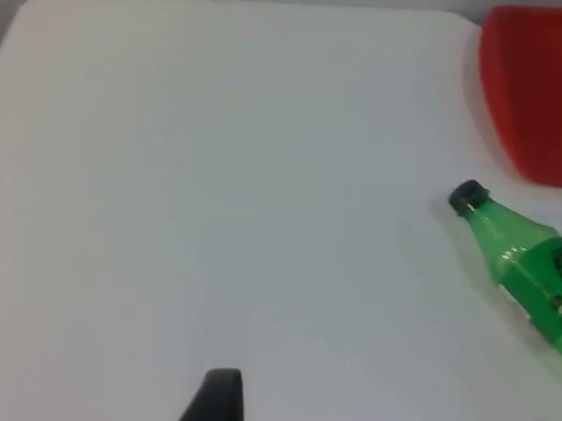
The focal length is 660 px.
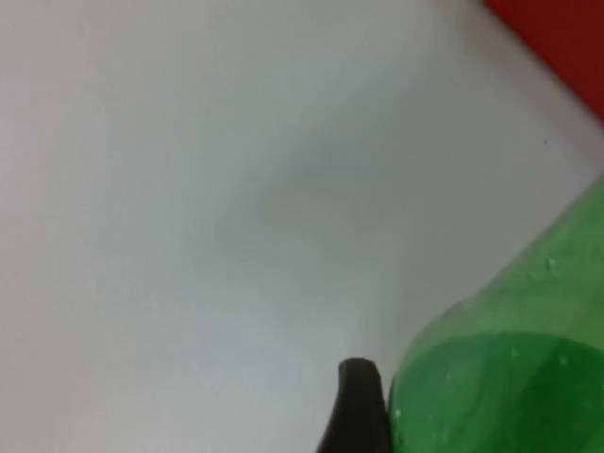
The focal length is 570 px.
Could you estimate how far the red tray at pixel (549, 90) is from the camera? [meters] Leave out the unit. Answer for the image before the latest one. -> 0.682
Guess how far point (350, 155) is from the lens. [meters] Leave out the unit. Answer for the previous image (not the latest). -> 0.622
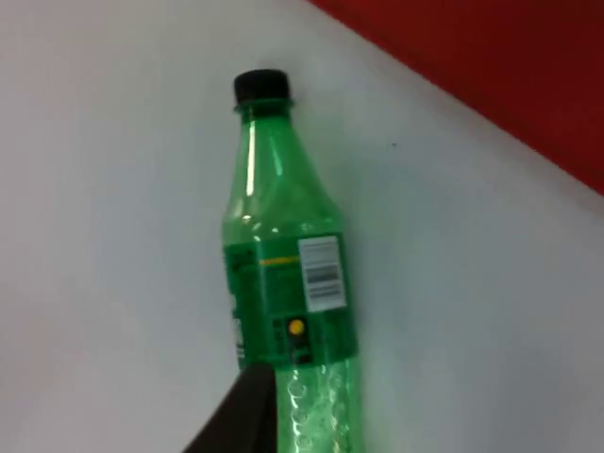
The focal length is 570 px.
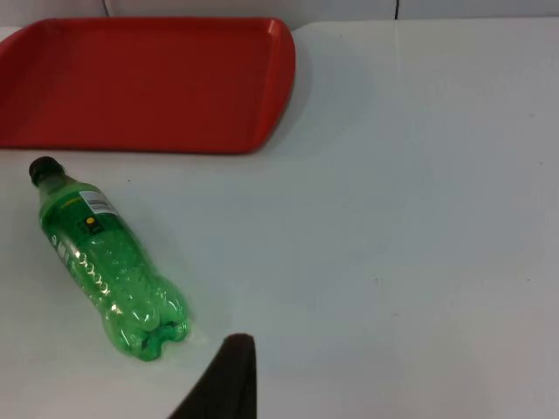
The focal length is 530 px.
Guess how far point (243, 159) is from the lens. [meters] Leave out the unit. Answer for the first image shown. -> 0.614
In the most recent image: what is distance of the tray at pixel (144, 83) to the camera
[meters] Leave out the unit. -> 0.659
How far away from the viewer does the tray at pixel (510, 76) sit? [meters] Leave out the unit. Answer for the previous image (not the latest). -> 0.314
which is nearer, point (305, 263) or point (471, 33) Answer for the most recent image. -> point (305, 263)
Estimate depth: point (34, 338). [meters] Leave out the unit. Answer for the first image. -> 0.492
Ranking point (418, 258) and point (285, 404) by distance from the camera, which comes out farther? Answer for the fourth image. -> point (418, 258)
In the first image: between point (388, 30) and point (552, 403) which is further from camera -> point (388, 30)
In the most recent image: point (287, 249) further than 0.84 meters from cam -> No.
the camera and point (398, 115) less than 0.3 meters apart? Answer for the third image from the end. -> Yes.
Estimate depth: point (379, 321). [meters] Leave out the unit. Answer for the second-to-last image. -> 0.319
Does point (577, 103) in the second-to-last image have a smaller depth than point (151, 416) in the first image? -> Yes.
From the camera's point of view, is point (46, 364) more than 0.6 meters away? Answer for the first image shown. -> No.
